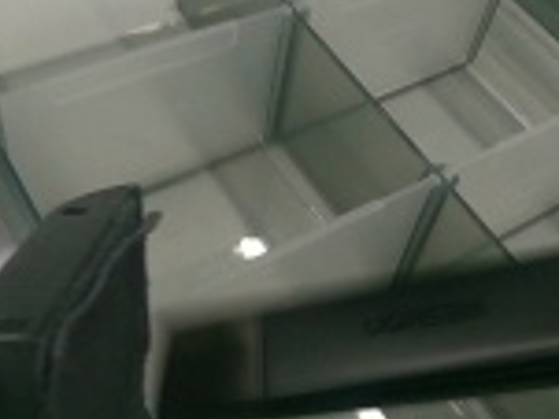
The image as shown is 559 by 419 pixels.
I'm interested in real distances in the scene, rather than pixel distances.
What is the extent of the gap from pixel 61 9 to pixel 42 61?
0.052 ft

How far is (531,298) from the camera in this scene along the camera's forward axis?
85 mm

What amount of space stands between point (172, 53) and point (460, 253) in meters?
0.065

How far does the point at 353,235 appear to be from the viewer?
0.136 metres

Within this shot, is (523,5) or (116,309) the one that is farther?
(523,5)

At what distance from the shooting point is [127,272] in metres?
0.084

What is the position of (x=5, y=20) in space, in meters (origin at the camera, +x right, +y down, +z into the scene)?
(-0.062, -0.043, 0.183)

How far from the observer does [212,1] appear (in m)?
0.191

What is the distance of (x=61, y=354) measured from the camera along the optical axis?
6.6 centimetres

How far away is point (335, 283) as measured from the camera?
0.146 m

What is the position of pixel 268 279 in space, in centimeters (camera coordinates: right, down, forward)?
(-0.2, 1.1, 13.0)

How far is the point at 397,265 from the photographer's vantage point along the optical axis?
6.18 inches

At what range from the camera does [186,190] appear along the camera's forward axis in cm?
18.3

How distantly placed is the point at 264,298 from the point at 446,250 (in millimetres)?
36

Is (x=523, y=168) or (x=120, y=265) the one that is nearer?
(x=120, y=265)

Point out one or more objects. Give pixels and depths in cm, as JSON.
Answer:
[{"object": "dark divider strip", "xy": [383, 335], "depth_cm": 8.4}]

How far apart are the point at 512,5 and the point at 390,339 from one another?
0.141 metres

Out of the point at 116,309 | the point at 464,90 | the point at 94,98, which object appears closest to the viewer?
the point at 116,309
